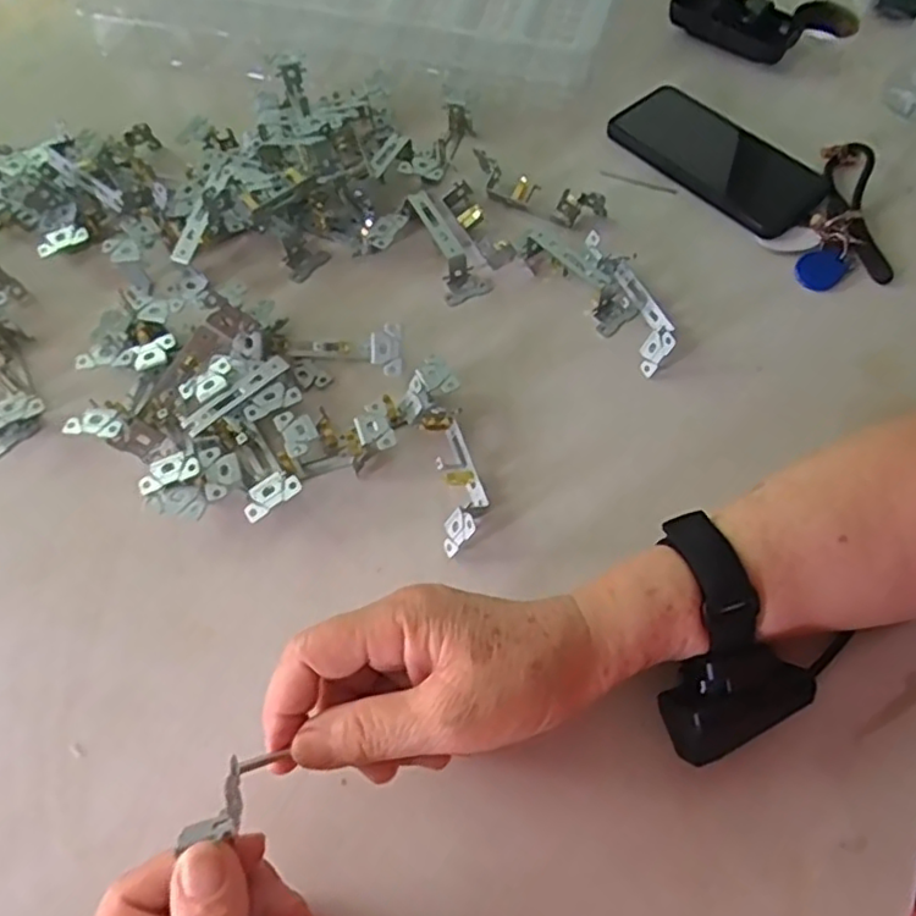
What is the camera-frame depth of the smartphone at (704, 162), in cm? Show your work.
Edges: (626, 108), (810, 218)
True size across the view ≈ 16.5 cm
Size in pixels = √((810 − 626)² + (218 − 108)²) = 214 px
Focal length ≈ 710 px
Distance = focal length × true size / size in pixels = 710 × 16.5 / 214 = 54.7 cm
